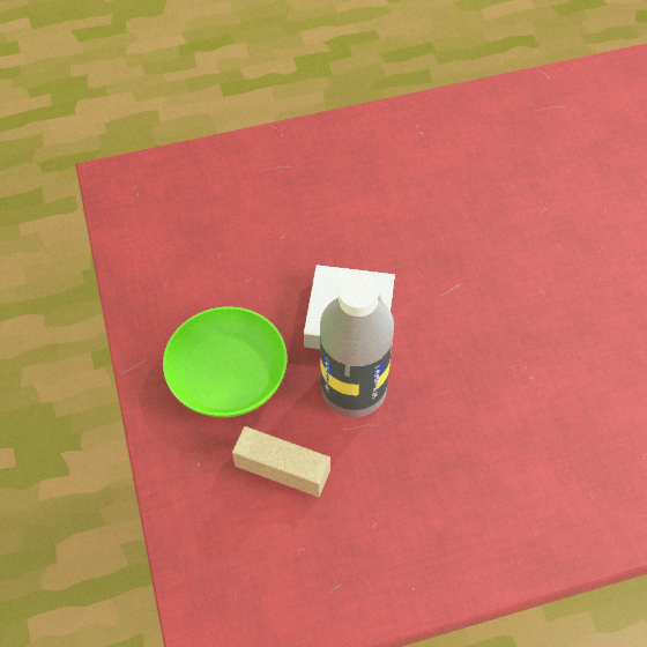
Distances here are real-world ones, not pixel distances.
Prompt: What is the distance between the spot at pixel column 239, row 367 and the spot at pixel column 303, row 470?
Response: 127 mm

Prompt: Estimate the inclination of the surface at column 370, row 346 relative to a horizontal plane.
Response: 63 deg

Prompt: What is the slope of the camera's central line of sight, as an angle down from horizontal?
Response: 59 deg

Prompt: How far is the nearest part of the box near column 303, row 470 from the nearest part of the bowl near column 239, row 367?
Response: 14 mm

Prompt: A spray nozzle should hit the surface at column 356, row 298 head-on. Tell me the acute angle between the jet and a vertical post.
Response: 0 deg

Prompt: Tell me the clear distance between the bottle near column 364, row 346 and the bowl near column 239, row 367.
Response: 31 mm

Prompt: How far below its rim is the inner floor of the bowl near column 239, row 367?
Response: 22 mm

